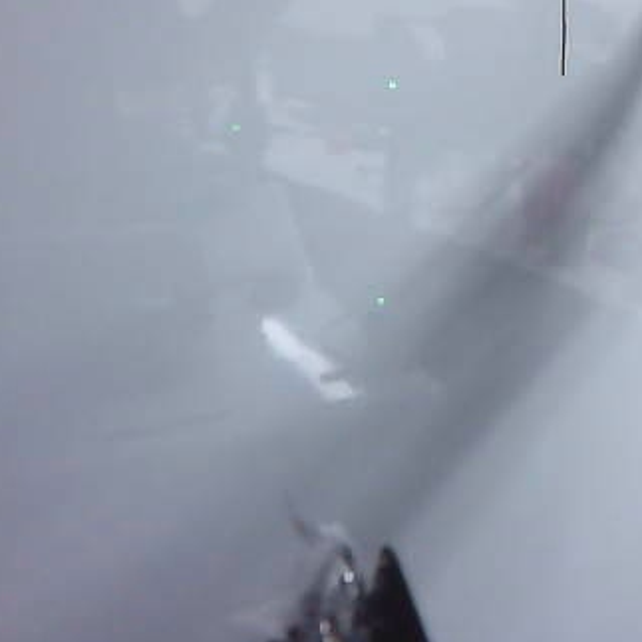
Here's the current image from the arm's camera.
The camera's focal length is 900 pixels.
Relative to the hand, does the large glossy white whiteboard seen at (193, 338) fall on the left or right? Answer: Looks like left.
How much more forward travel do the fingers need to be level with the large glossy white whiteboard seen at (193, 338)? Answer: Roughly 10.8 in ahead of the tips.
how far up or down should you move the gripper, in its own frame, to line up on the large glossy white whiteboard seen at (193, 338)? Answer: The gripper should go 6.7 in down.
